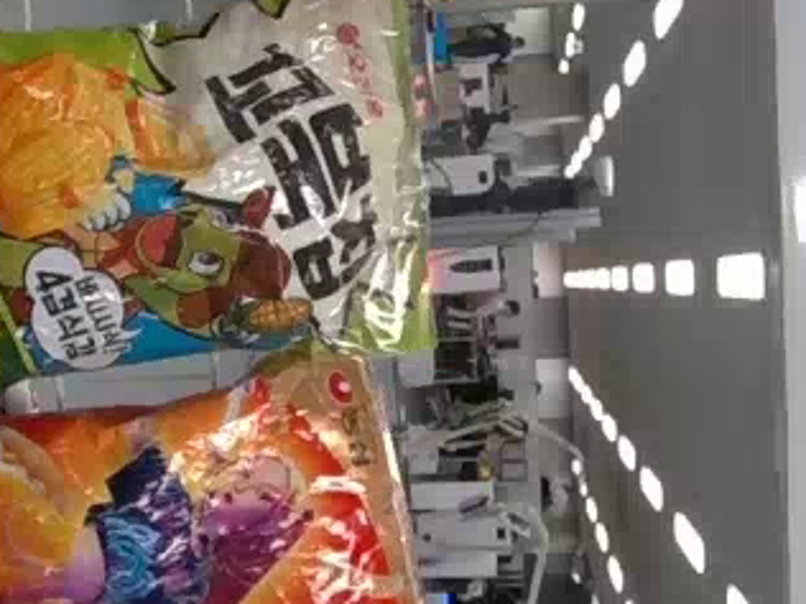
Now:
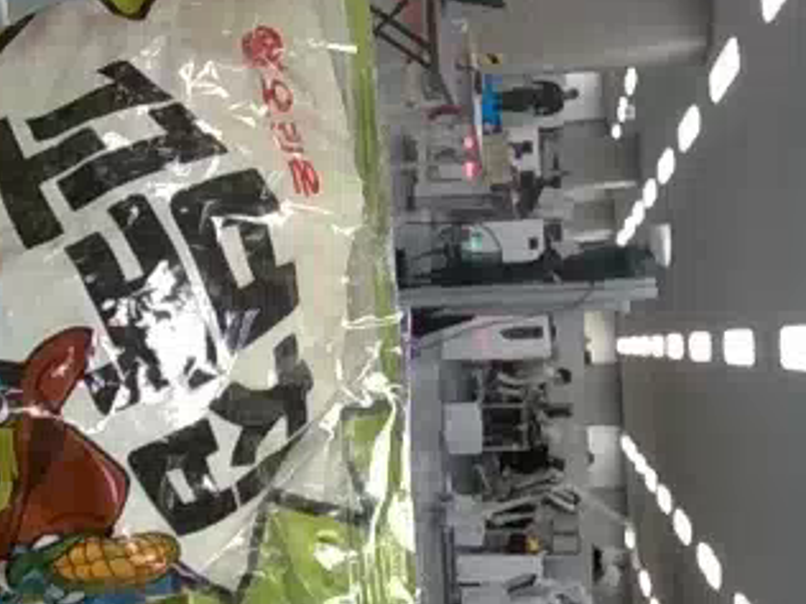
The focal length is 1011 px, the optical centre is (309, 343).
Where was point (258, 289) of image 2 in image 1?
[352, 169]
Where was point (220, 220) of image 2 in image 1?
[333, 130]
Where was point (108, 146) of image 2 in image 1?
[273, 90]
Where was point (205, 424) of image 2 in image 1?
[327, 239]
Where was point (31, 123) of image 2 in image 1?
[231, 78]
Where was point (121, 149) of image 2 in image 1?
[280, 92]
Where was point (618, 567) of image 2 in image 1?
[566, 490]
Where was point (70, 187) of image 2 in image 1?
[257, 112]
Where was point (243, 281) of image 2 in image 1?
[344, 164]
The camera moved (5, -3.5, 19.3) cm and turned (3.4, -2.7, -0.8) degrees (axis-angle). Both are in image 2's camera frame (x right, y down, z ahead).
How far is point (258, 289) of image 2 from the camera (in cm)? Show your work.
Match in image 1: (352, 169)
Lens distortion: small
Corrected for the turn = (352, 169) rotated by (-3.4, 2.7, 0.8) degrees = (401, 231)
Shift in x = 401 − 258 = 143 px
Pixels from centre = 401 − 309 = 92 px
Depth = (focal length × move right − pixels from centre × move ahead) / shift = (1011 × 5 − 92 × 19.3) / 143 = (5055 − 1775.6) / 143 = 3279.4 / 143 = 22.9 cm
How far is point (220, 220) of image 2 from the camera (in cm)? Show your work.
Match in image 1: (333, 130)
Lens distortion: small
Corrected for the turn = (333, 130) rotated by (-3.4, 2.7, 0.8) degrees = (383, 192)
Shift in x = 383 − 220 = 163 px
Pixels from centre = 383 − 309 = 74 px
Depth = (focal length × move right − pixels from centre × move ahead) / shift = (1011 × 5 − 74 × 19.3) / 163 = (5055 − 1428.2) / 163 = 3626.8 / 163 = 22.3 cm
